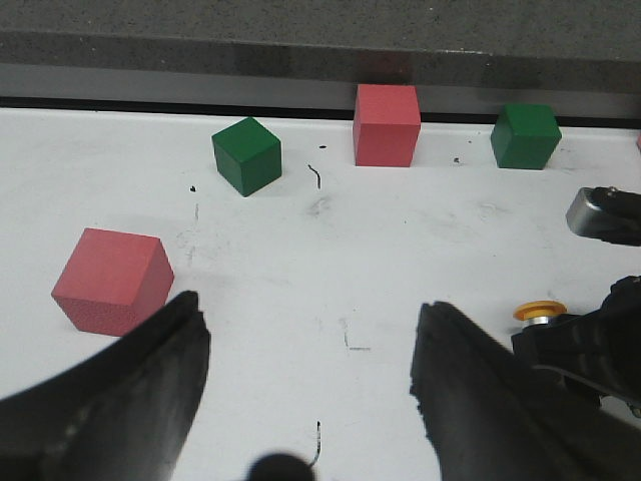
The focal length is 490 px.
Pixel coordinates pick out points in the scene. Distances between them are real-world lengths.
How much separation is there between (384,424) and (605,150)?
396 mm

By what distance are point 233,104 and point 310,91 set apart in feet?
0.296

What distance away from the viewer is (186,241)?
1.468ft

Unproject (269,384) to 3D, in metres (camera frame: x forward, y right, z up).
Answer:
(0.371, -0.039, -0.125)

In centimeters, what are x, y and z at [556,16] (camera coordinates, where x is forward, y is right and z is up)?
(53.5, 25.4, 21.8)

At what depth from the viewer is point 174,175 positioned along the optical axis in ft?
1.627

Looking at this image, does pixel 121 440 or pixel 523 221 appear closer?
pixel 121 440

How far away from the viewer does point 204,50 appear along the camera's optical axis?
0.488 m

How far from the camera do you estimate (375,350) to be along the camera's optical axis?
0.392 metres

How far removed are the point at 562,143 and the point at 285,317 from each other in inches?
14.50

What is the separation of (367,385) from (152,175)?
291mm

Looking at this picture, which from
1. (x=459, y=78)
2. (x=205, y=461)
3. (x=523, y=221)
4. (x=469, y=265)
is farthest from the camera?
(x=459, y=78)

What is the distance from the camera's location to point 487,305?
42.2 cm

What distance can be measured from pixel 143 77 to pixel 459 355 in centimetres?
51.3

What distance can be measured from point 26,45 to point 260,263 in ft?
1.044

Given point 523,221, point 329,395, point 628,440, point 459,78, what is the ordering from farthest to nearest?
point 459,78, point 523,221, point 329,395, point 628,440

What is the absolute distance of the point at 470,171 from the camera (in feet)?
1.698

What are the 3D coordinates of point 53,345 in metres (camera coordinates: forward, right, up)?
(0.381, -0.206, -0.098)

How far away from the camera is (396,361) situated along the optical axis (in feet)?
1.270

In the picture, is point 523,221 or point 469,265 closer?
point 469,265

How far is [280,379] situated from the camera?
0.374 metres

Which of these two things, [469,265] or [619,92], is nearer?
[469,265]

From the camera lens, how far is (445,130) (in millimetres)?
554
